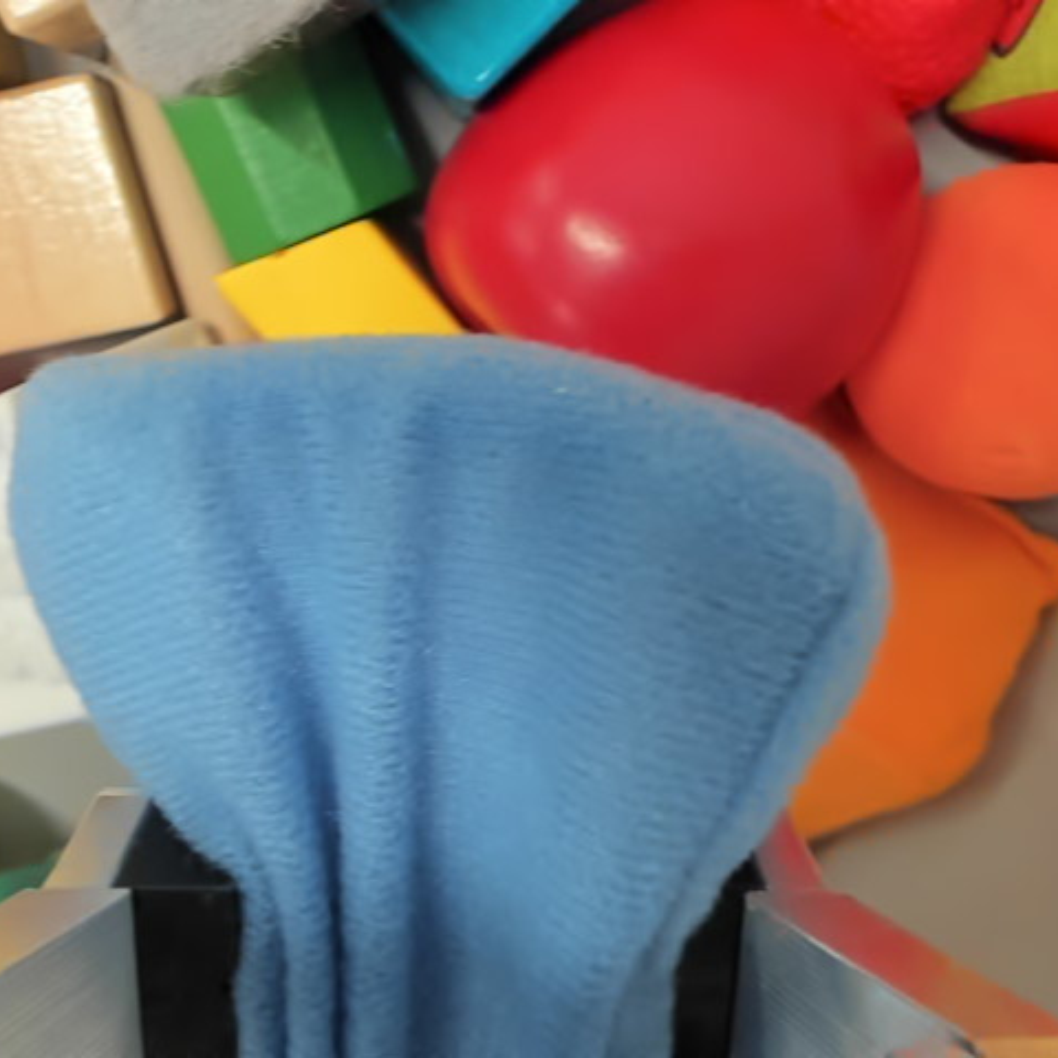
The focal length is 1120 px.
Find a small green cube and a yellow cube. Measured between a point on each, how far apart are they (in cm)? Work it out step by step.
Small green cube: pixel (296, 155), depth ~ 19.3 cm
Yellow cube: pixel (344, 281), depth ~ 19.8 cm
Gap in the image plane ~ 2.2 cm
Depth gap = 19.8 - 19.3 = 0.5 cm
Straight-line distance = sqrt(gap in the image plane**2 + depth gap**2) = sqrt(2.2**2 + 0.5**2) = 2.3 cm
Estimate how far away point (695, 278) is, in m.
0.17
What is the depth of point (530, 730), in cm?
8.4
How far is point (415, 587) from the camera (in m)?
0.08
